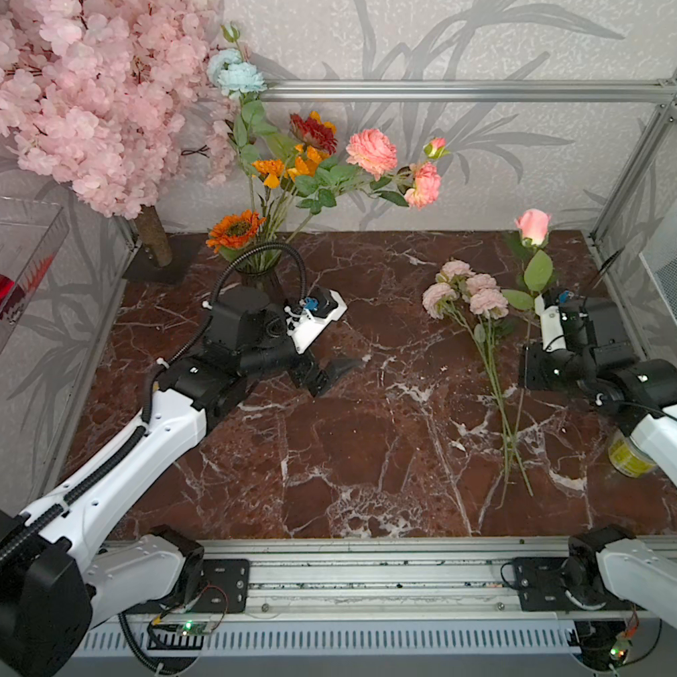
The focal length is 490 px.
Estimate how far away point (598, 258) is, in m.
1.222
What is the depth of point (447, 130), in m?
1.070
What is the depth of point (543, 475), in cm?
86.1
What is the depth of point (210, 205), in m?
1.212
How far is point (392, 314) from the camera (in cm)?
108.1
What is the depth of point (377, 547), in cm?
80.8
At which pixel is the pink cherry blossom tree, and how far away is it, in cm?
(123, 108), 80.7 cm
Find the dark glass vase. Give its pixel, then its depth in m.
(253, 288), 0.637 m
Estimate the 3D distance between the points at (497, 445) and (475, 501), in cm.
11.1
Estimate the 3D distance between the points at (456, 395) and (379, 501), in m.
0.252
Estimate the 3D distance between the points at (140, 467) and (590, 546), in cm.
57.5
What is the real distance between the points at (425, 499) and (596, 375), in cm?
40.6
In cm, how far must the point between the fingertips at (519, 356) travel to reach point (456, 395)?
19.8
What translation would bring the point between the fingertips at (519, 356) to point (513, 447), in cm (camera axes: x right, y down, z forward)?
2.0, 17.8, 8.6
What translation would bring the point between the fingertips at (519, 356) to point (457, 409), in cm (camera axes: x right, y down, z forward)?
-6.9, 12.3, 14.0
